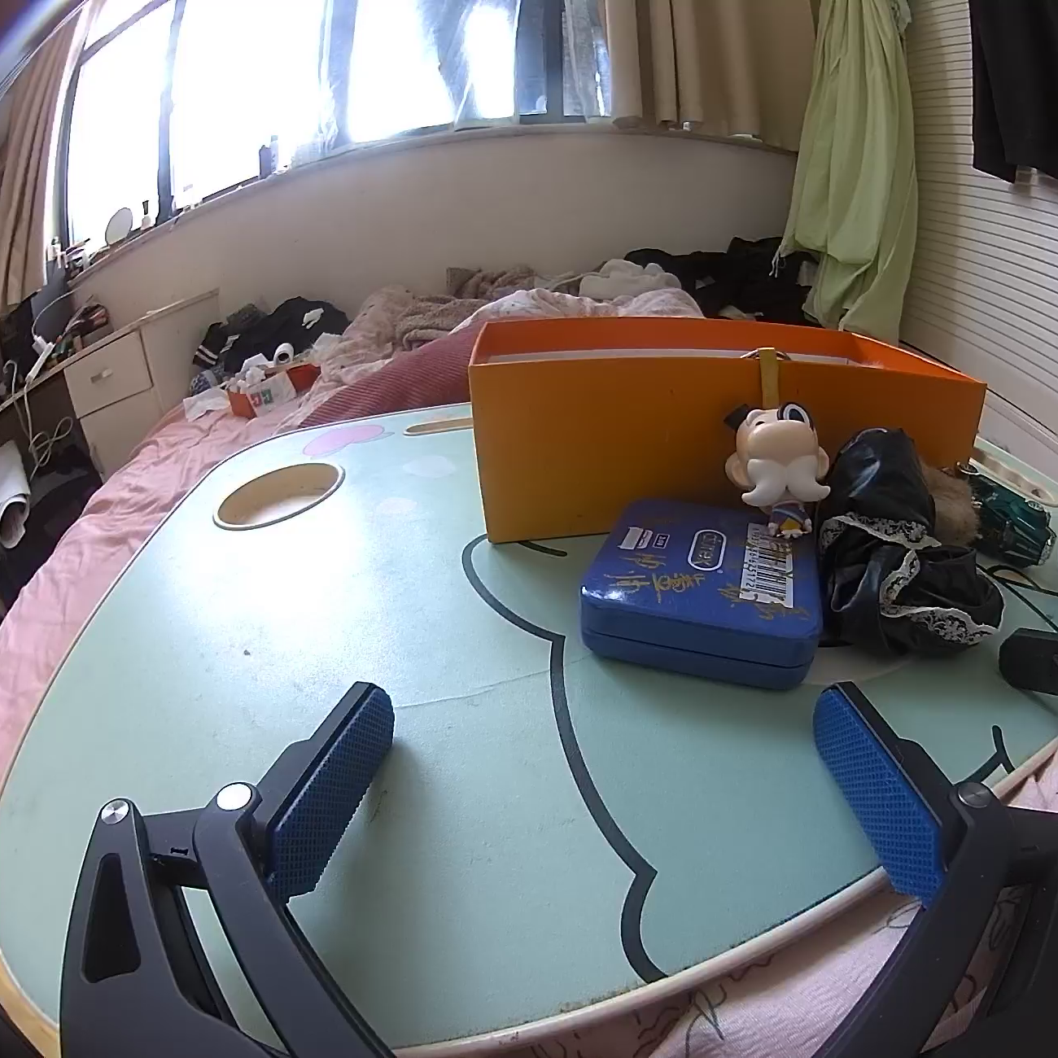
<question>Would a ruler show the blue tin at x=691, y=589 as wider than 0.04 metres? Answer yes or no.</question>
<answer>Yes</answer>
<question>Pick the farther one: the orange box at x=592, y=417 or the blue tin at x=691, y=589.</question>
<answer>The orange box</answer>
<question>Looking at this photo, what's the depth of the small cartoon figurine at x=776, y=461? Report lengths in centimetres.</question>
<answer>13.7 centimetres</answer>
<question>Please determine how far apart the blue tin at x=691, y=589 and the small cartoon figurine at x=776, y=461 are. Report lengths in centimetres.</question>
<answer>4.7 centimetres</answer>
